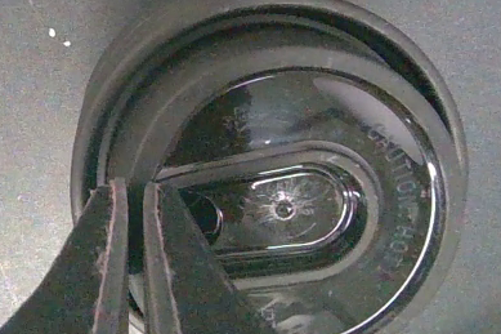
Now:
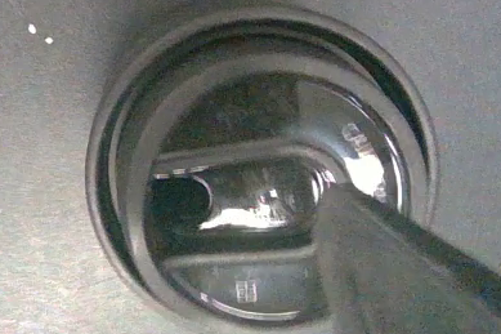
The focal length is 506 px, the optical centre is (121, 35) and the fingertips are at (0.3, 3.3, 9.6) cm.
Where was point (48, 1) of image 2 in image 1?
[66, 8]
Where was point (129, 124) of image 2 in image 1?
[122, 134]
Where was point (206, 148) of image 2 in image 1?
[212, 161]
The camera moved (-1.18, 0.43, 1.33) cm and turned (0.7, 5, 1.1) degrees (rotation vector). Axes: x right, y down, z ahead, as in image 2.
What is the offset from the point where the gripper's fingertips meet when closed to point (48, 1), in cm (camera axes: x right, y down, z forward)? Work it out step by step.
In image 1: (66, 8)
Lens distortion: small
With the camera's turn undone = (66, 8) rotated by (-0.7, -5, -1.1) degrees = (20, 15)
Disparity in x = 20 - 48 = -28 px
Pixels from centre = 20 - 121 = -101 px
Depth = (focal length × move right - pixels from centre × move ahead) / disparity = (506 × (-1.18) - (-101) × 1.33) / (-28) = (-597.08 - (-134.33)) / (-28) = -462.75 / (-28) = 16.5 cm
Right of the camera = (x - centre x) × depth / focal length = (48 - 121) × 16.5 / 506 = -2.4 cm
Down from the camera = (y - centre y) × depth / focal length = (1 - 35) × 16.5 / 506 = -1.1 cm
From the fingertips = (right, down, depth) - fingertips = (-2.4, -1.1, 16.5) - (0.3, 3.3, 9.6) = (-2.7, -4.4, 6.9) cm
Between the fingers? no
